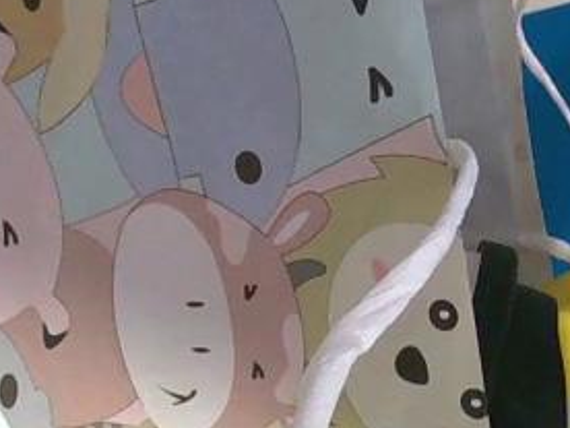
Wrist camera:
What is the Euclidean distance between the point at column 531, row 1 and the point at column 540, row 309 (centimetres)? 75.0 centimetres
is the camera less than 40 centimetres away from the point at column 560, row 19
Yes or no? no
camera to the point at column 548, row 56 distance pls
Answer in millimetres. 850 millimetres
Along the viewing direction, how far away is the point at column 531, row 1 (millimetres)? 862 millimetres
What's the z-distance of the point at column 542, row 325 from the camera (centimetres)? 18.0 centimetres
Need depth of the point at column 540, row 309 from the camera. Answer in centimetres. 18.3 centimetres
